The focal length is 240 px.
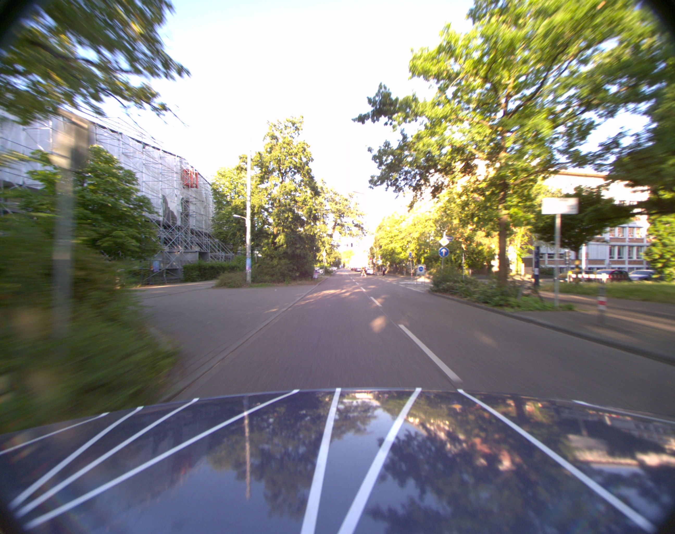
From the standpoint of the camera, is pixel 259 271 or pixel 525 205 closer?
pixel 525 205

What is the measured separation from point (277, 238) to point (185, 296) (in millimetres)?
10057

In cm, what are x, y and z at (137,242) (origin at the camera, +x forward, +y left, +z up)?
(1643, 1396, 190)

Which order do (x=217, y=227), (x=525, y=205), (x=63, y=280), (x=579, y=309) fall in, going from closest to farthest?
1. (x=63, y=280)
2. (x=579, y=309)
3. (x=525, y=205)
4. (x=217, y=227)

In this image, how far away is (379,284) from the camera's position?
22302 mm

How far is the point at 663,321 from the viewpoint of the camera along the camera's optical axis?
6.38m

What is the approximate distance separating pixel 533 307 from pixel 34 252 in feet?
40.4

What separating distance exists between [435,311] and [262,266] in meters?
14.3

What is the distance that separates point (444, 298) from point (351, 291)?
20.6 feet

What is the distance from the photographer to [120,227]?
1514 cm

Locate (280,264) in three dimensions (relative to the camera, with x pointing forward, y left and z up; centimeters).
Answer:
(1995, 490, 41)

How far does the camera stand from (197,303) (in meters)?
10.5

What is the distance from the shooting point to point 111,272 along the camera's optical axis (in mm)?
5929

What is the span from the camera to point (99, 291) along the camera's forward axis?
5.06 m

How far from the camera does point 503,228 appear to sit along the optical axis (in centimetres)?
939

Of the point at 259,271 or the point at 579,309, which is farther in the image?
the point at 259,271

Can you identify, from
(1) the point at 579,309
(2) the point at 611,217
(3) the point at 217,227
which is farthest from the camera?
(3) the point at 217,227

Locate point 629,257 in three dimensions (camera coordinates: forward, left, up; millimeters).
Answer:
(42769, -52446, 2132)

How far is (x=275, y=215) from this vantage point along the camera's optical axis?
64.9 ft

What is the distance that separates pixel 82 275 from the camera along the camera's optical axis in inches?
194

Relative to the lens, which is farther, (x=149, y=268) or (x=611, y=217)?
(x=149, y=268)

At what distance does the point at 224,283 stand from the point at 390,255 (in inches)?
1337

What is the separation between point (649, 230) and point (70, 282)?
27.6 metres
